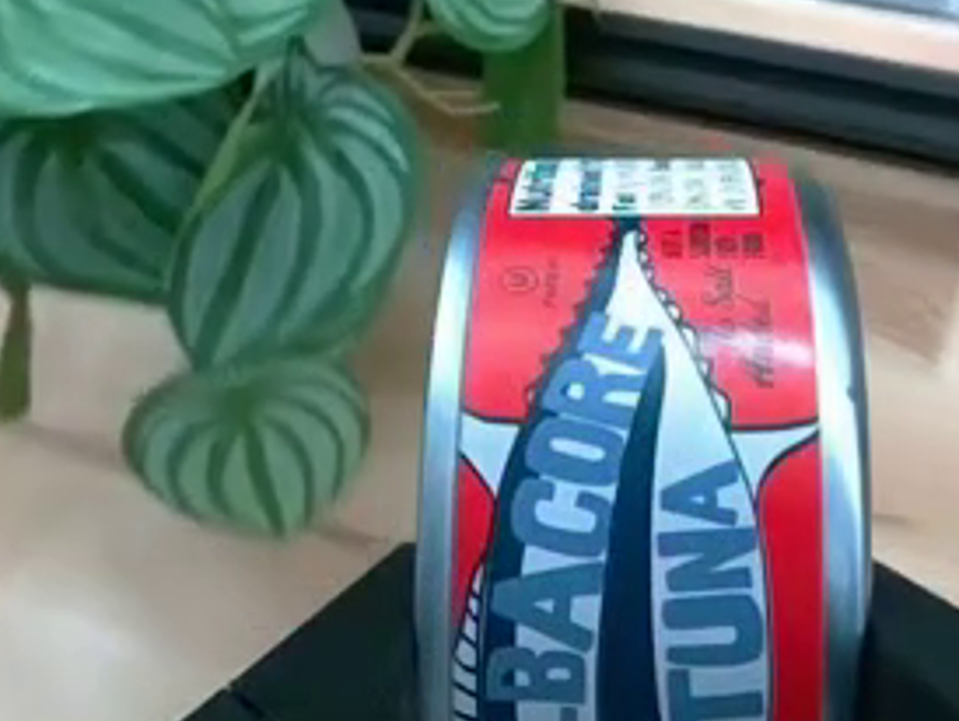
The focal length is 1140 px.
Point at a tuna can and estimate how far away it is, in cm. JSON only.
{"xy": [649, 428], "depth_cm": 8.5}
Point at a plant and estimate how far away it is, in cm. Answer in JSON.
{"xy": [50, 19], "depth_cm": 21.0}
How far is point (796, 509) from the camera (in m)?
0.084
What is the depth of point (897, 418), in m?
0.287
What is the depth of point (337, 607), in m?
0.089
